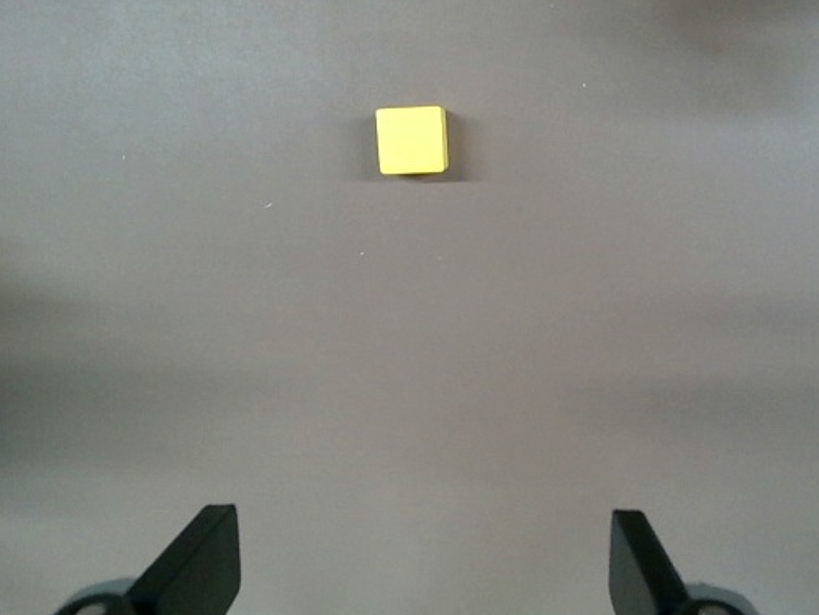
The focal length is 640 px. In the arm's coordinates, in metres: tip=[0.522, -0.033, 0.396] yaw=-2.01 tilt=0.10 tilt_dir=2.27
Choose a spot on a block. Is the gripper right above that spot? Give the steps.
Block: at (413, 143)
Spot straight below the gripper: (474, 269)
Error right in the picture: about -0.043 m
Error up in the picture: about 0.106 m
Picture right, in the arm's axes = (cos(yaw), sin(yaw)) = (cos(-2.01), sin(-2.01)) = (-0.425, -0.905)
Picture up, in the arm's axes = (-sin(yaw), cos(yaw)) = (0.905, -0.425)
Move = error right * picture right + error up * picture up = -0.043 * (-0.425, -0.905) + 0.106 * (0.905, -0.425) = (0.114, -0.006) m
Goal = tip + move = (0.522, -0.033) + (0.114, -0.006) = (0.636, -0.039) m
Length of the move = sqrt(0.114^2 + (-0.006)^2) = 0.114 m
Lined up (within 0.02 m)? 0.114 >= 0.02, so no
